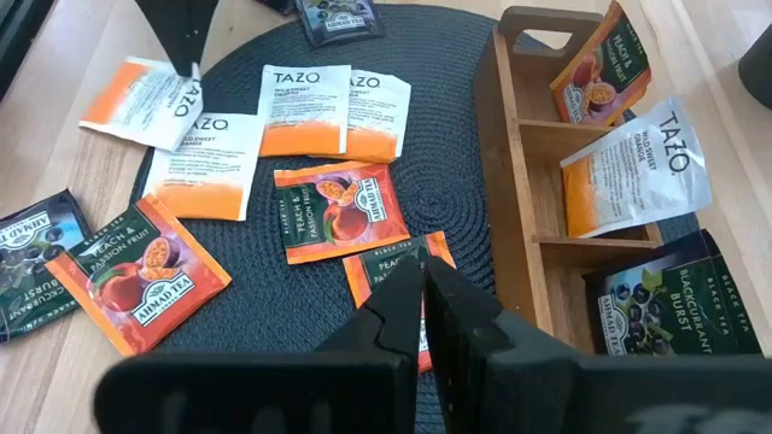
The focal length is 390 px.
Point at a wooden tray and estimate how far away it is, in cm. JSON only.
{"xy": [519, 181], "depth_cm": 22.0}
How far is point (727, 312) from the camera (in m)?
0.159
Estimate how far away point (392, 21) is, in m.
0.331
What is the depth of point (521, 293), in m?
0.205
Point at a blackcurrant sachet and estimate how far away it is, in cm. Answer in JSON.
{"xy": [670, 306], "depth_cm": 18.2}
